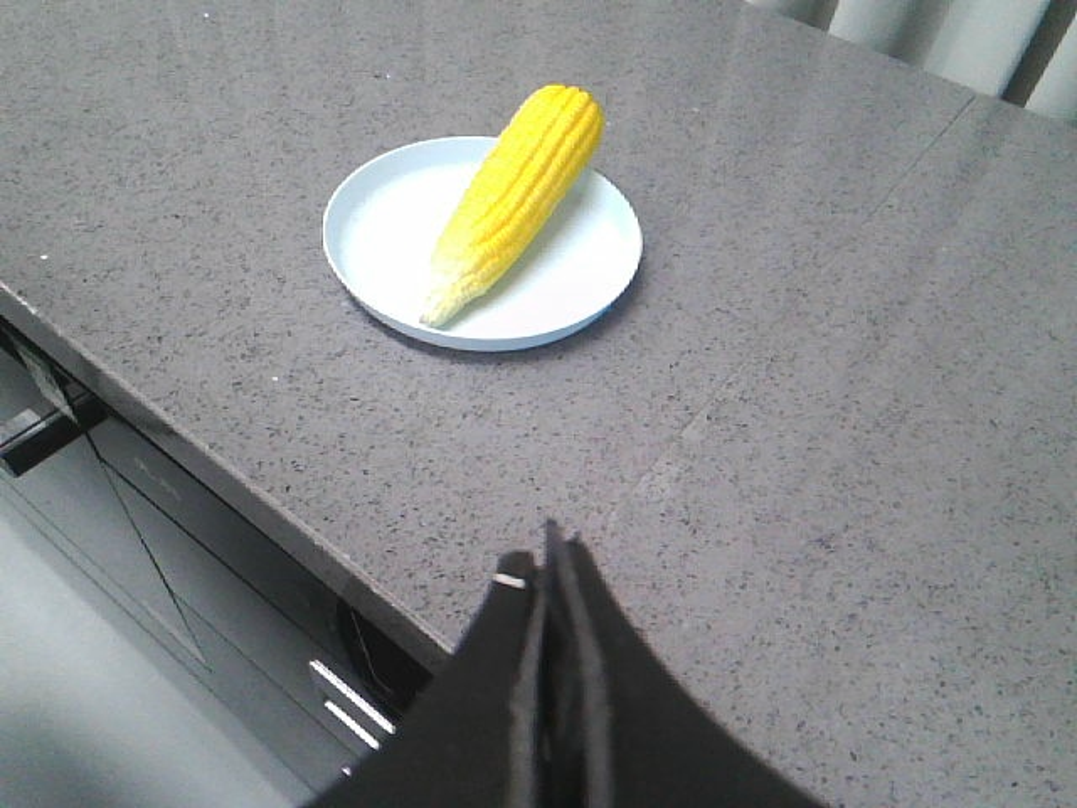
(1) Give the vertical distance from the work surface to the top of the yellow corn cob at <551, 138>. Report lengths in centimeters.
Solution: It reaches 6.4 cm.
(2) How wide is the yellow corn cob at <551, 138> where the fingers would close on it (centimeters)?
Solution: Around 4.6 cm, I'd say.
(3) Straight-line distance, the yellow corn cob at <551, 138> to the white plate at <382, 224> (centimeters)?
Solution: Looks like 11.3 cm.
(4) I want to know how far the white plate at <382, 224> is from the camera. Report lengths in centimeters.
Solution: Roughly 49.9 cm.
